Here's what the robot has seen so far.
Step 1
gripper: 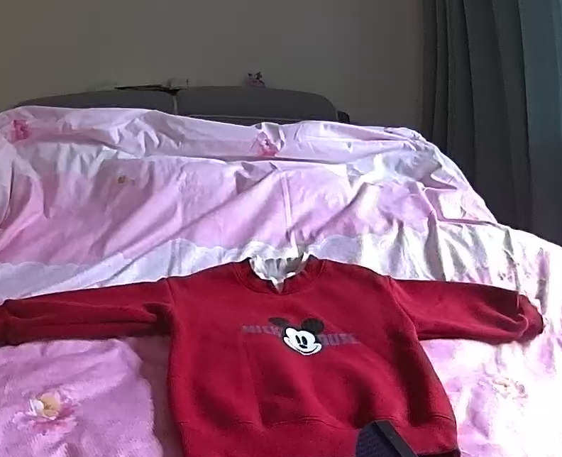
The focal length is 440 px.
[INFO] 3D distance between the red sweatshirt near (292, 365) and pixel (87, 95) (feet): 7.2
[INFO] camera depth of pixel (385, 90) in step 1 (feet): 9.4
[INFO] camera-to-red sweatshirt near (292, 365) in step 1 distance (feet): 1.7
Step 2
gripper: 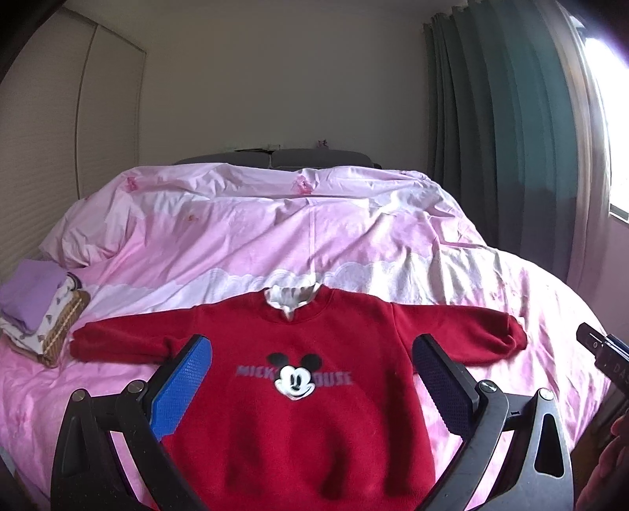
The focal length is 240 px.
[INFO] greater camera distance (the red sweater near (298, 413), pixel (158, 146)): pixel (158, 146)
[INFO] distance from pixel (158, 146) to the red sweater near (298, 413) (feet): 8.6
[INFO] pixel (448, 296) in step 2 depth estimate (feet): 1.5
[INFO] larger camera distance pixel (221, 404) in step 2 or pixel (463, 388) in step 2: pixel (221, 404) in step 2
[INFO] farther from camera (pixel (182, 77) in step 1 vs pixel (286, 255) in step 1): pixel (182, 77) in step 1
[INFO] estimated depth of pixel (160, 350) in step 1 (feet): 1.7
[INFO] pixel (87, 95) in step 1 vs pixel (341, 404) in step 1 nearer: pixel (341, 404) in step 1
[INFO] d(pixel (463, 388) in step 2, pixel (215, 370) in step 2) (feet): 1.1
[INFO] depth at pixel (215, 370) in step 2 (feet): 1.0
